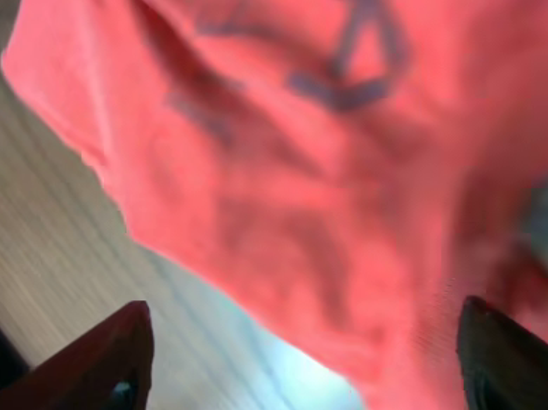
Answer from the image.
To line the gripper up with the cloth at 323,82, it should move 7 mm right and 30 mm up.
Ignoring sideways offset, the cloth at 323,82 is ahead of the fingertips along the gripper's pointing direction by 95 mm.
